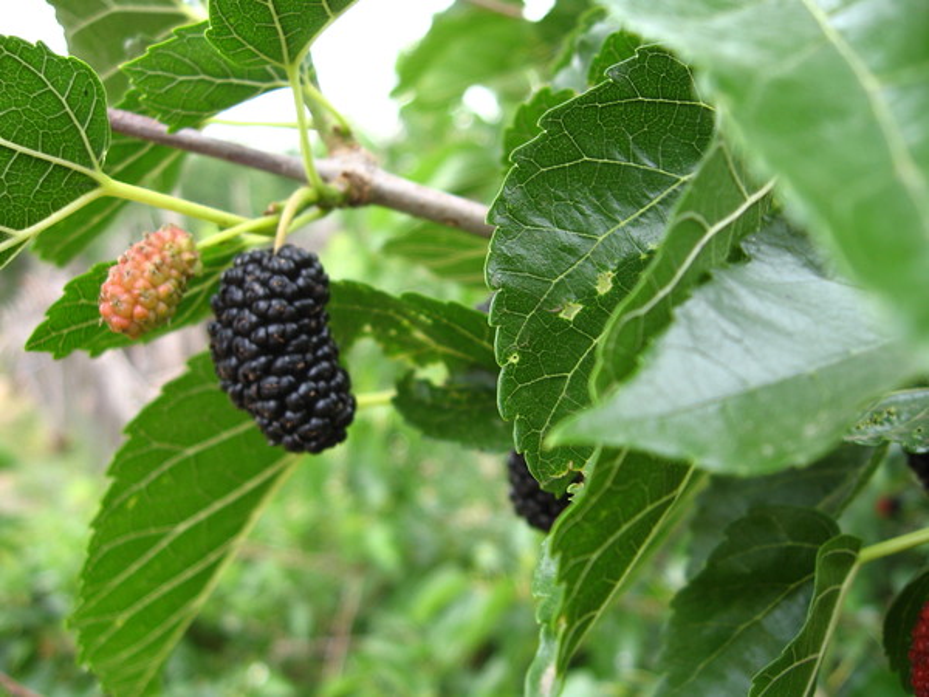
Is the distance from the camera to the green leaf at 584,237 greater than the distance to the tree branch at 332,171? no
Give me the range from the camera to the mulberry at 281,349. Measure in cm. 14.6 cm
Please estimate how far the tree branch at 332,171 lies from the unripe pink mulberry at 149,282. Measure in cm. 3.2 cm
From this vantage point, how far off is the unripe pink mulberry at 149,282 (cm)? 14.5 cm
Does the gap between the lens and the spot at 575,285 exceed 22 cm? no
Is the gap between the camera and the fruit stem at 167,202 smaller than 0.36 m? yes
